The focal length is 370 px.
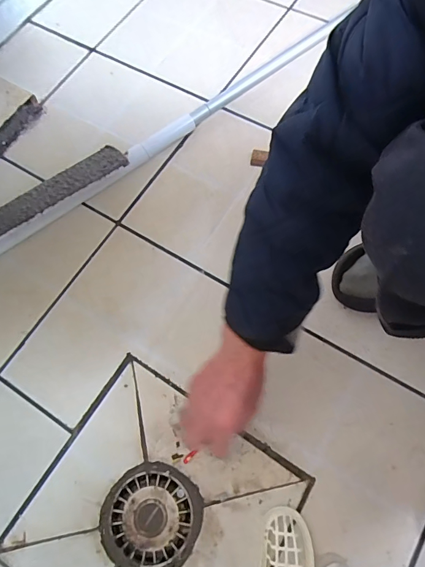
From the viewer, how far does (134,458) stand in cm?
51.6

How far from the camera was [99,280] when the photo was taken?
0.601 m

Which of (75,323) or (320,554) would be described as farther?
(75,323)

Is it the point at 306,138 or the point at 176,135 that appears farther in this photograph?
the point at 176,135

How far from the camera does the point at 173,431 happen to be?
1.718ft

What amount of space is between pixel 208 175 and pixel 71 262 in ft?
0.919

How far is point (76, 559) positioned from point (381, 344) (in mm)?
501

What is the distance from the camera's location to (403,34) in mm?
225

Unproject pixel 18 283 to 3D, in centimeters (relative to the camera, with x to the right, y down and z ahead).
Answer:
(-32.3, 0.0, 63.3)

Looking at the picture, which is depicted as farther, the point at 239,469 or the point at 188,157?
the point at 188,157

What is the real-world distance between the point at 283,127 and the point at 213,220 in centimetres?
31.6

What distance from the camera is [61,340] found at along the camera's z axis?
57.0 centimetres

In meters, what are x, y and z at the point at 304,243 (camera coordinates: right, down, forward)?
(0.086, -0.037, 0.349)

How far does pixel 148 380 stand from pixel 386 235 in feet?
1.395

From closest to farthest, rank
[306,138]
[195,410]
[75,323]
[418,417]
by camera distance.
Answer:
[306,138] < [195,410] < [418,417] < [75,323]

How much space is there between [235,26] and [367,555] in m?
0.945

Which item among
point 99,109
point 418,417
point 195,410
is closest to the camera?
point 195,410

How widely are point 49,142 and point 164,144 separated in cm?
21.8

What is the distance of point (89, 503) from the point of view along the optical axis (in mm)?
499

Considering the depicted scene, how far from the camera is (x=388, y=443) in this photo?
0.490m

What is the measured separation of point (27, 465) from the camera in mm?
520

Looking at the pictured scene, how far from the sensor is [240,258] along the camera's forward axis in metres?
0.388

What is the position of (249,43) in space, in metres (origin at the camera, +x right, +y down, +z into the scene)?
(0.079, -0.501, 0.795)
